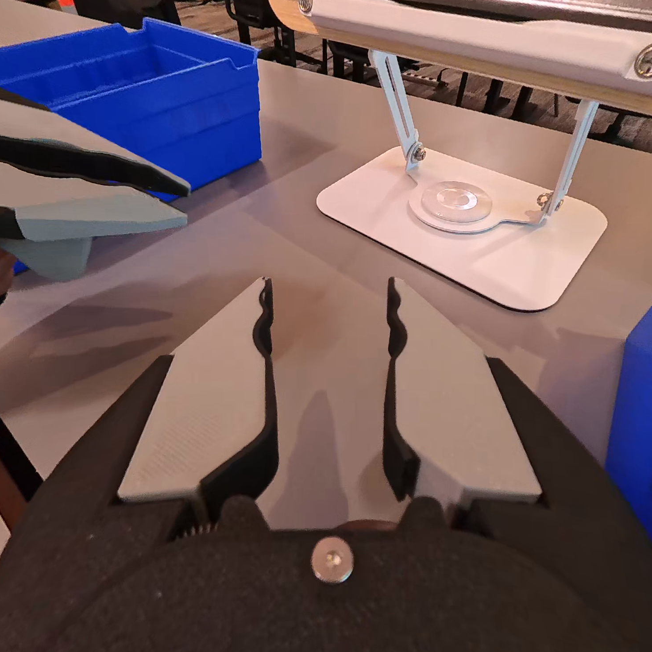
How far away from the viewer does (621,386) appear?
0.205m

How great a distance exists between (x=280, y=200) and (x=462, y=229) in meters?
0.174

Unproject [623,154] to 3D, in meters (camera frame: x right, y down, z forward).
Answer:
(0.328, -0.190, 0.383)

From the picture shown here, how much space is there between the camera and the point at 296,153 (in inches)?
16.01

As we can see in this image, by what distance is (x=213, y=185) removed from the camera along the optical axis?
0.371m

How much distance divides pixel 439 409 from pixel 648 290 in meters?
0.283

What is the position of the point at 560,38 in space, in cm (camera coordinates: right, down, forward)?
(9.8, -12.0, 14.4)

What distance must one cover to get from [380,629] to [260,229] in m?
0.309

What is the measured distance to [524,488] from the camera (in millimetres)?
64

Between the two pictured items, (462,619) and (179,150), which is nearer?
(462,619)

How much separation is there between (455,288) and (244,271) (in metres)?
0.164

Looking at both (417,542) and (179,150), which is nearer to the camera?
(417,542)

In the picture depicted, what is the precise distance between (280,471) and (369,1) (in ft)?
0.845

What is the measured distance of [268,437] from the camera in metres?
0.073

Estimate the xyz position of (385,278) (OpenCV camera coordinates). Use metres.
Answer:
(0.046, -0.038, 0.276)

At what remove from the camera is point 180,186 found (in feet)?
0.590

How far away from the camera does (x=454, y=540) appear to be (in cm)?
5.3

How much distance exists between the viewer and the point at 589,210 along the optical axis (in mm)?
316

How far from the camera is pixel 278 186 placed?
0.365 m

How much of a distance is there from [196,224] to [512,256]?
0.903 ft

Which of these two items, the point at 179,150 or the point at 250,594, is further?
the point at 179,150
